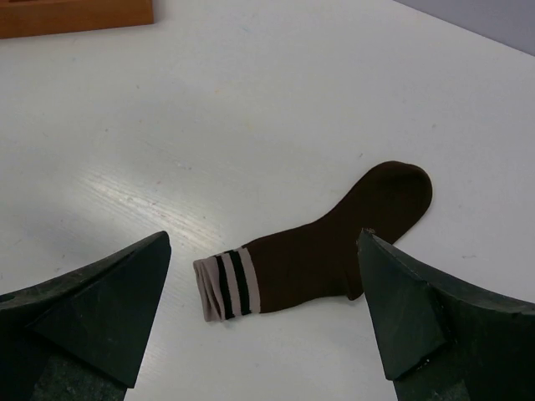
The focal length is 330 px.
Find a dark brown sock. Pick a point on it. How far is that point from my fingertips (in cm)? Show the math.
Where the fingertips would meet: at (262, 239), depth ≈ 14.9 cm
Dark brown sock: at (285, 269), depth ≈ 36.7 cm
Ahead = object depth - fingertip depth = 36.7 - 14.9 = 21.8 cm
Right of the fingertips ≈ 1.8 cm
Down from the fingertips ≈ 6.0 cm
Straight-line distance = sqrt(ahead^2 + right^2 + down^2) = sqrt(21.8^2 + 1.8^2 + 6.0^2) = 22.7 cm
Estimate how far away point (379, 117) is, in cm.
45.1
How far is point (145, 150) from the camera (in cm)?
41.4
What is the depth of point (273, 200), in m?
0.401
